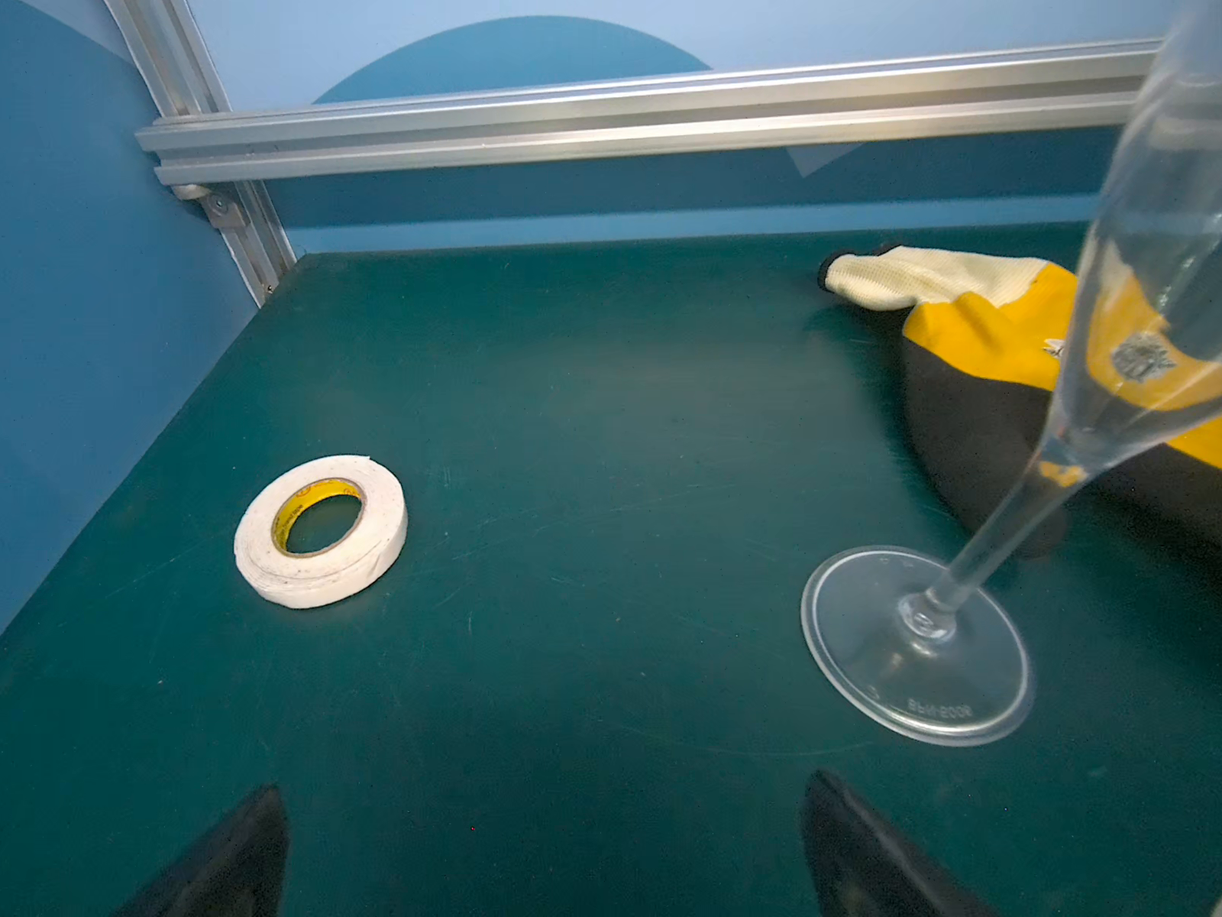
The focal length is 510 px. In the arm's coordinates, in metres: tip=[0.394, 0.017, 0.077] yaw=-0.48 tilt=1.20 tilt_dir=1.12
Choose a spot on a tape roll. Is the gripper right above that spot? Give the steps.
Tape roll: pixel (324, 528)
Going straight down, the gripper lands at: (551, 882)
Offset right in the picture ≈ -0.100 m
Offset up in the picture ≈ 0.127 m
Picture right, in the arm's axes = (cos(yaw), sin(yaw)) = (cos(-0.48), sin(-0.48)) = (0.887, -0.462)
Picture up, in the arm's axes = (-sin(yaw), cos(yaw)) = (0.462, 0.887)
Move = offset right · picture right + offset up · picture up = -0.100 · (0.887, -0.462) + 0.127 · (0.462, 0.887) = (-0.030, 0.159) m
Goal = tip + move = (0.394, 0.017) + (-0.030, 0.159) = (0.364, 0.176) m
Distance to move = √((-0.030)² + 0.159²) = 0.162 m
Lined up (within 0.02 m)? 0.162 ≥ 0.02, so no
